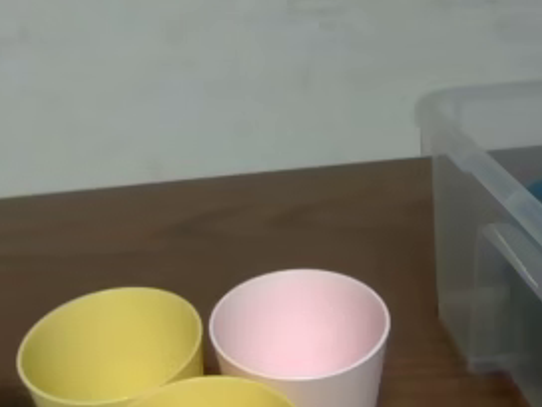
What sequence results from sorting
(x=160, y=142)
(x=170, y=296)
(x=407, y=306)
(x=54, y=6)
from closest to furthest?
(x=170, y=296)
(x=407, y=306)
(x=54, y=6)
(x=160, y=142)

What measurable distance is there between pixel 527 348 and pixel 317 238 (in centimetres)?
20.7

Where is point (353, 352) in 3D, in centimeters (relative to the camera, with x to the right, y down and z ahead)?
(3.8, 6.9, 29.5)

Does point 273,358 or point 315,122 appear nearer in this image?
point 273,358

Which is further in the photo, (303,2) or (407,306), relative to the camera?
(303,2)

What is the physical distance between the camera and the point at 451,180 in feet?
1.060

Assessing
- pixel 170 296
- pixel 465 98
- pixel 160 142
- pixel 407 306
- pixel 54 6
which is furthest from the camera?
pixel 160 142

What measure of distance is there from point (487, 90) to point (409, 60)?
22.9 centimetres

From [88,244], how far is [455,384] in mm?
307

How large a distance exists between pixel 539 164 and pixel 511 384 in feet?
0.422

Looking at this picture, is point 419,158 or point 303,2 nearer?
point 303,2

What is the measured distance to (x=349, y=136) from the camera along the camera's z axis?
23.84 inches

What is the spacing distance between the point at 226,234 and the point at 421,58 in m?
0.233

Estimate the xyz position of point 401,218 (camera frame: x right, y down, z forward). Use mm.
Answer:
(106, 13, 524)

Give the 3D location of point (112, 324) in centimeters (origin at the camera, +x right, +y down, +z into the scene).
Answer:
(-7.5, 5.8, 30.7)

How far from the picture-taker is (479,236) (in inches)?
12.32

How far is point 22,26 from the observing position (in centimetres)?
54.5

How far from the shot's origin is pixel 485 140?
36.5 centimetres

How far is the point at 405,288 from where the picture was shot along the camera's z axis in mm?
434

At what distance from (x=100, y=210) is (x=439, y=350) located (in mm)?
327

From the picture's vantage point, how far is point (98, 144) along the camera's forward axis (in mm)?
592

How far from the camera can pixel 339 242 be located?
49.5 centimetres

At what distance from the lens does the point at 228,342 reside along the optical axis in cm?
28.6
